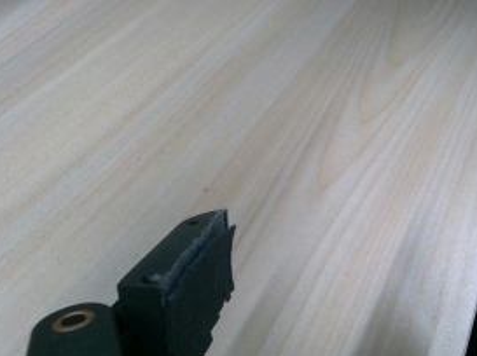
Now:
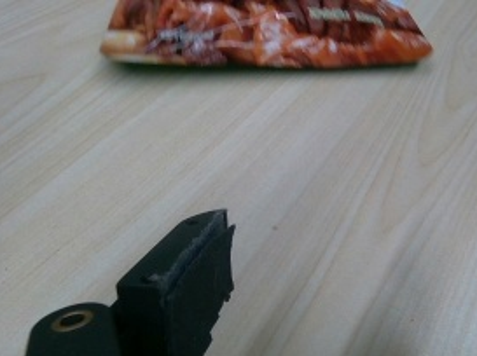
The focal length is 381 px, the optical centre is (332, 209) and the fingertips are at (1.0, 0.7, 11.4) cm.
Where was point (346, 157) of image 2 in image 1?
[283, 117]
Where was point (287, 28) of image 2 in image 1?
out of view
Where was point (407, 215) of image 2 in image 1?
[345, 173]
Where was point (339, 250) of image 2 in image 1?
[274, 210]
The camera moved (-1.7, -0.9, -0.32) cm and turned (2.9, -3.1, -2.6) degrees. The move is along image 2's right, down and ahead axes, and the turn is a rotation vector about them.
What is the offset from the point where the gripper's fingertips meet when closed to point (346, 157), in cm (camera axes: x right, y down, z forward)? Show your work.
Match in image 1: (283, 117)
Lens distortion: small
With the camera's turn undone = (283, 117) rotated by (-2.9, 3.1, 2.6) degrees = (308, 136)
Shift in x = 308 − 346 = -38 px
Pixels from centre = 308 − 332 = -24 px
Depth = (focal length × move right − pixels from centre × move ahead) / shift = (381 × (-1.7) − (-24) × (-0.32)) / (-38) = (-647.7 − 7.68) / (-38) = -655.38 / (-38) = 17.2 cm
Right of the camera = (x − centre x) × depth / focal length = (346 − 332) × 17.2 / 381 = 0.6 cm
Down from the camera = (y − centre y) × depth / focal length = (157 − 209) × 17.2 / 381 = -2.3 cm
Offset = (right, down, depth) − fingertips = (0.6, -2.3, 17.2) − (1.0, 0.7, 11.4) = (-0.4, -3.0, 5.8) cm
Is that point where the fingertips would close? no
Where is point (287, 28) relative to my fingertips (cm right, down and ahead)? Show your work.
Match in image 1: out of view, so can't triangulate
Depth by eye ≈ 18.6 cm
Right of the camera = (x − centre x) × depth / focal length = (287 − 332) × 18.6 / 381 = -2.2 cm
Down from the camera = (y − centre y) × depth / focal length = (28 − 209) × 18.6 / 381 = -8.8 cm
Offset = (right, down, depth) − fingertips = (-2.2, -8.8, 18.6) − (1.0, 0.7, 11.4) = (-3.2, -9.5, 7.2) cm
Is that point where the fingertips would close? no
